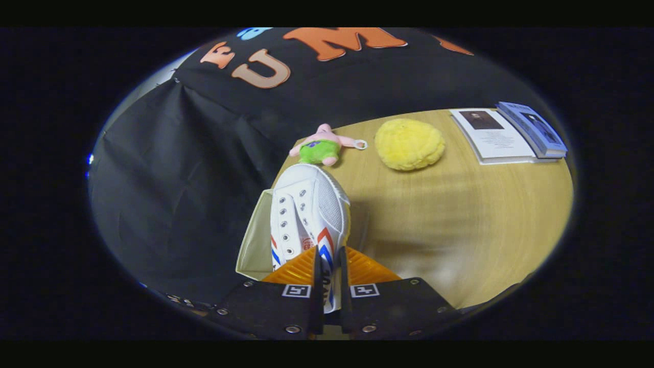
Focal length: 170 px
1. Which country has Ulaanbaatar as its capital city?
Ulaanbaatar is the capital of Mongolia.
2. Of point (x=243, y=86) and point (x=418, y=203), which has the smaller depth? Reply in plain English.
It's point (x=418, y=203).
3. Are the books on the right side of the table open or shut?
The books are shut.
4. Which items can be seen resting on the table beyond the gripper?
A white shoe, a pink and green plush toy, a yellow fluffy ball and books
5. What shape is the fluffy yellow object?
Roughly round
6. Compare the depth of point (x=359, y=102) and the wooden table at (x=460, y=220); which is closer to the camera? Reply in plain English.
The wooden table at (x=460, y=220) sits closer.
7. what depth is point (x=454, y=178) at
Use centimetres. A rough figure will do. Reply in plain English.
28 cm or so.
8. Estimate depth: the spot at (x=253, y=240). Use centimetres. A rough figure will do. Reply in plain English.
Roughly 35 cm from the viewpoint.
